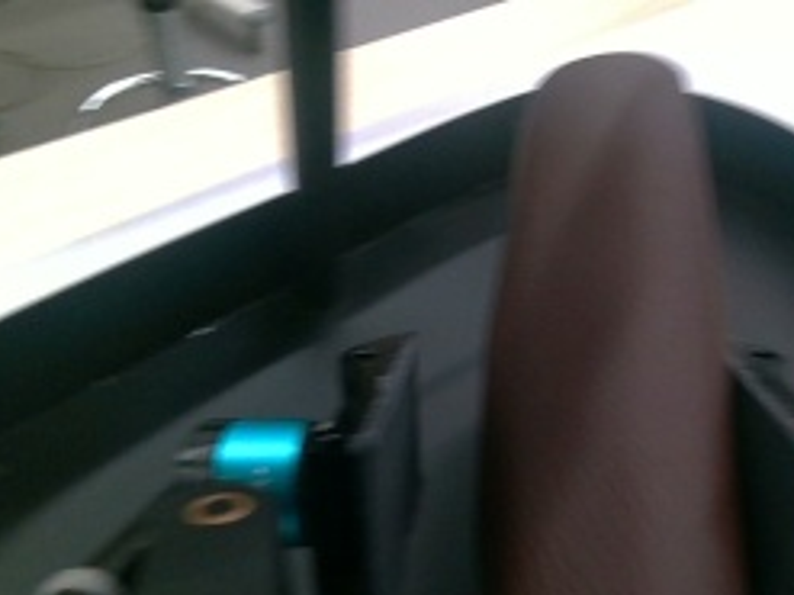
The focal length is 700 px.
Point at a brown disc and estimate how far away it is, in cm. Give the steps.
Location: (609, 419)
Endpoints: (488, 417), (729, 412)
Apparent size = sqrt((729 - 488)^2 + (417 - 412)^2) = 241 px
Actual size: about 3.2 cm
Distance from the camera = focal length * actual size / apparent size = 700 * 3.2 / 241 = 9.3 cm
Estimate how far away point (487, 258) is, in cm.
20.5
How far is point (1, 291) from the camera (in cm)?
18.7
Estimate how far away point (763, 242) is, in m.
0.224
